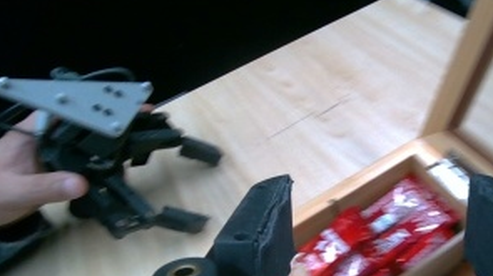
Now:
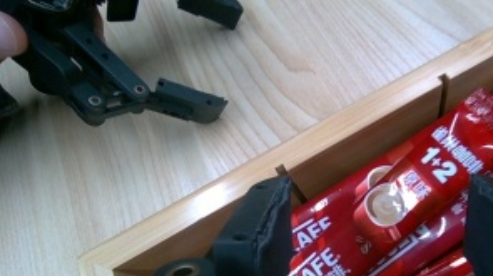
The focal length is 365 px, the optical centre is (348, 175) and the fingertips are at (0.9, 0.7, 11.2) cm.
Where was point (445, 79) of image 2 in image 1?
[334, 201]
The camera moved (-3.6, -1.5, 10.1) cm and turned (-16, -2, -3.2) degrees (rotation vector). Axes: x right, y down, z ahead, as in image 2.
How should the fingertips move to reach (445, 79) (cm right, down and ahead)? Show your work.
Same point in image 1: (334, 201)
Lens distortion: small
Without the rotation = (334, 201) rotated by (16, 2, 3.2) degrees = (348, 97)
Disparity in x = 348 - 445 = -97 px
Pixels from centre = 348 - 348 = 0 px
Depth = (focal length × move right - pixels from centre × move ahead) / disparity = (365 × (-3.6) - 0 × 10.1) / (-97) = (-1314 - 0) / (-97) = -1314 / (-97) = 13.5 cm
Right of the camera = (x - centre x) × depth / focal length = (445 - 348) × 13.5 / 365 = 3.6 cm
Down from the camera = (y - centre y) × depth / focal length = (79 - 175) × 13.5 / 365 = -3.6 cm
Offset = (right, down, depth) - fingertips = (3.6, -3.6, 13.5) - (0.9, 0.7, 11.2) = (2.7, -4.3, 2.3) cm
Between the fingers? no
